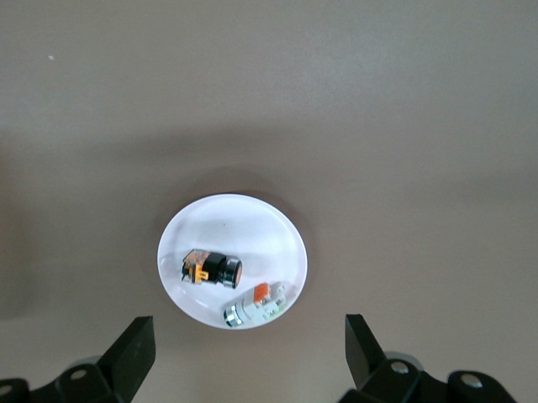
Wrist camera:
To line the orange switch at (x=211, y=269) up with the gripper, the robot's other arm would have to move it in this image to the right.
As viewed by the camera, the gripper fingers sit, relative to the small white plate at (x=228, y=223), on the right.
